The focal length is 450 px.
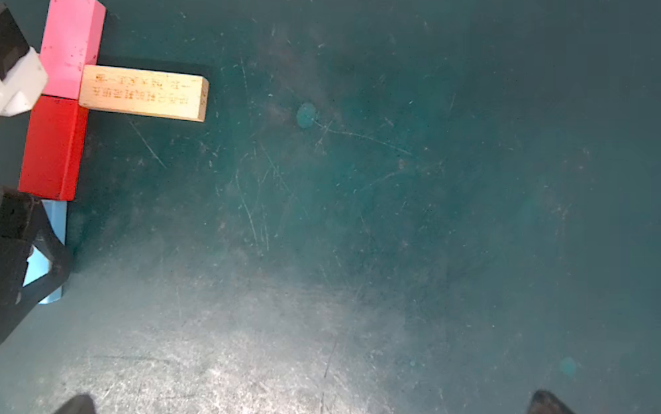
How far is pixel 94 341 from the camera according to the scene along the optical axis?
0.911ft

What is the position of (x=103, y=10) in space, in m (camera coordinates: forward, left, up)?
(0.275, 0.150, 0.121)

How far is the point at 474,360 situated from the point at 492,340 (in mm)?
16

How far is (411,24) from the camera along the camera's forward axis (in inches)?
11.30

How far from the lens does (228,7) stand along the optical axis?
282 mm

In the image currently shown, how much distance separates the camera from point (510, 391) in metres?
0.29

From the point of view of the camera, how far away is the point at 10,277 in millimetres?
197

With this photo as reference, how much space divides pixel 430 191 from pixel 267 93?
0.12 metres

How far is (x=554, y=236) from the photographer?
29.0 centimetres

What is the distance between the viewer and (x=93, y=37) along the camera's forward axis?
0.887ft

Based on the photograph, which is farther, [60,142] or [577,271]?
[577,271]

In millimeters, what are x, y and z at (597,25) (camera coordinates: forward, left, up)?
(291, -169, 109)

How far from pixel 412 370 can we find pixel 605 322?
0.12 metres

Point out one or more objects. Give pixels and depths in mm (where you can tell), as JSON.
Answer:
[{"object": "tan block", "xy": [144, 95], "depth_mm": 265}, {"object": "red block", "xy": [55, 148], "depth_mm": 264}, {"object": "pink block", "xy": [71, 44], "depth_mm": 263}, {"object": "light blue block", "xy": [55, 219]}]

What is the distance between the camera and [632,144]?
29.2cm

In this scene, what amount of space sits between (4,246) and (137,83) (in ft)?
0.39
